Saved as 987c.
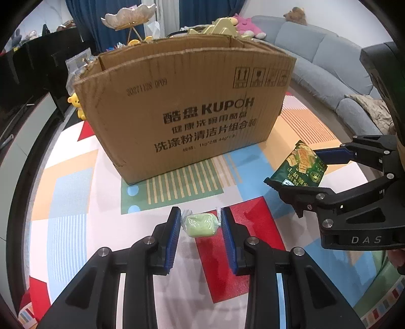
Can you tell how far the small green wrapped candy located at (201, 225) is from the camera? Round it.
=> 11 centimeters
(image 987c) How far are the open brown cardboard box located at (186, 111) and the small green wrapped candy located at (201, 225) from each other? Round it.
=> 10 centimeters
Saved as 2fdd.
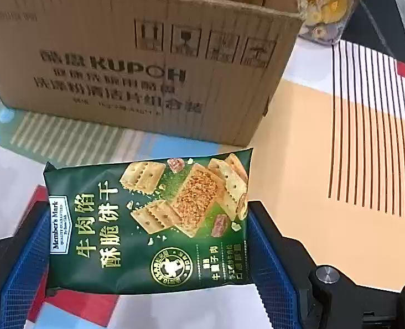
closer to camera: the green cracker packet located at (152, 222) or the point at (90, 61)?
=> the green cracker packet located at (152, 222)
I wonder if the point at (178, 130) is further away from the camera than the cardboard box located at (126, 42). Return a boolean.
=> true
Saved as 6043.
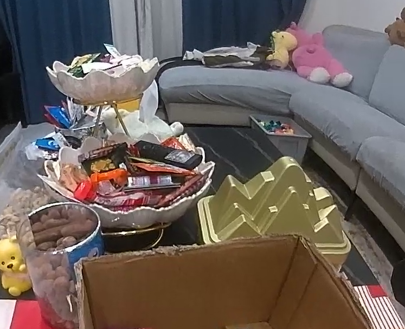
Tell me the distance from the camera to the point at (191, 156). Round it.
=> 55 centimeters
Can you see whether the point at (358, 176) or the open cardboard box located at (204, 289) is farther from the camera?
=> the point at (358, 176)
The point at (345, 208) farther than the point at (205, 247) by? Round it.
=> 120 centimeters
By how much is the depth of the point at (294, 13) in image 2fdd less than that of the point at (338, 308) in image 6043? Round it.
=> 10 centimeters
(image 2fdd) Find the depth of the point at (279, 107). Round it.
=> 33 centimeters
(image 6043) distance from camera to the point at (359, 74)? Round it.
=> 209 centimeters
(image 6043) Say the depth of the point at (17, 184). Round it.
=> 48 centimeters
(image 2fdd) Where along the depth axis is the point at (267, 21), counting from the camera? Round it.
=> 17 centimeters
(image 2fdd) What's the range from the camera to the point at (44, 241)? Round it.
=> 10 centimeters
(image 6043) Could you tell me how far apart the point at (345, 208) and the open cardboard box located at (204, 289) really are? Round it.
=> 137 centimeters
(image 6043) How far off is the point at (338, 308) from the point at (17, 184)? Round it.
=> 48 centimeters
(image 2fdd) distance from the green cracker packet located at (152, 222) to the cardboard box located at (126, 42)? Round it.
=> 12 centimeters
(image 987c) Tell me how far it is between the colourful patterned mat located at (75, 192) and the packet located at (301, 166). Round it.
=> 31 centimeters
